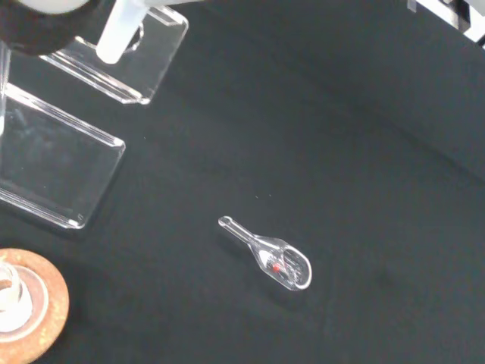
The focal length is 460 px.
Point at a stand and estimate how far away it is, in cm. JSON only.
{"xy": [72, 163], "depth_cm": 41.1}
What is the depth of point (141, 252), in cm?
40.7
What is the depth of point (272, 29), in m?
0.618
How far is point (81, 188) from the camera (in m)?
0.406
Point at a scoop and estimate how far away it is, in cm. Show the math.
Position in the image: (274, 259)
Edges: (220, 218), (311, 282)
Size in pixels = √((311 − 220)² + (282 − 218)²) = 111 px
True size ≈ 11.1 cm
Distance from the camera = focal length × true size ÷ size in pixels = 460 × 11.1 ÷ 111 = 46.0 cm
